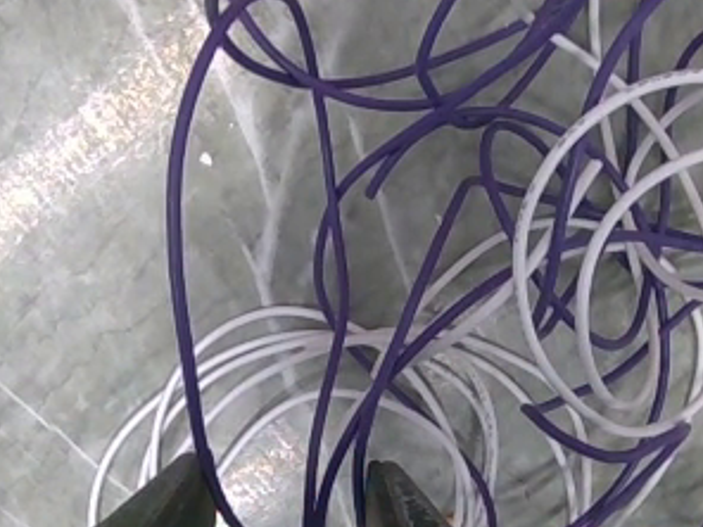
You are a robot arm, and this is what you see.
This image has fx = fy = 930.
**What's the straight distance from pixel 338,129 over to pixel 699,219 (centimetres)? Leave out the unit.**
7.3

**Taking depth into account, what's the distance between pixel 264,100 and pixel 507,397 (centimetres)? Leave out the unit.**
8.1

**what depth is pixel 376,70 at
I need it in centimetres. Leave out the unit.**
18.9

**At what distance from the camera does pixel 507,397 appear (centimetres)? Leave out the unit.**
20.3

